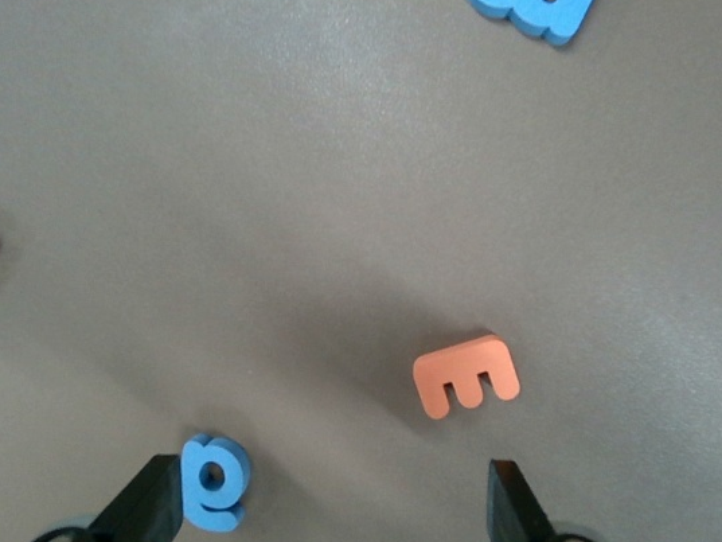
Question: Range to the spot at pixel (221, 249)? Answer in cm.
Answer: 18.2 cm.

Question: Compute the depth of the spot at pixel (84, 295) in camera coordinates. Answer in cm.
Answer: 19.1 cm.

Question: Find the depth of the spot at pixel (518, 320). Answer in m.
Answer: 0.171 m.

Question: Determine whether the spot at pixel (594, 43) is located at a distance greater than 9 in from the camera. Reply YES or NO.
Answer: NO.

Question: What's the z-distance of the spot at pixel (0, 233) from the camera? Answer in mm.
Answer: 192 mm.

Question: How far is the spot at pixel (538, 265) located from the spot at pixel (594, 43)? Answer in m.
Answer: 0.070 m.

